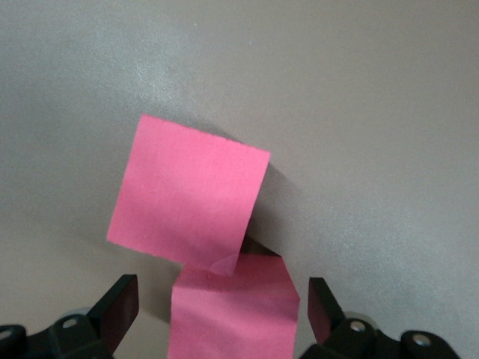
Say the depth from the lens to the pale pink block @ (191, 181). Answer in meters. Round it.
Estimated at 0.13 meters.

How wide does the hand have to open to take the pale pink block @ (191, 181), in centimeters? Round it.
Close to 6 centimeters.

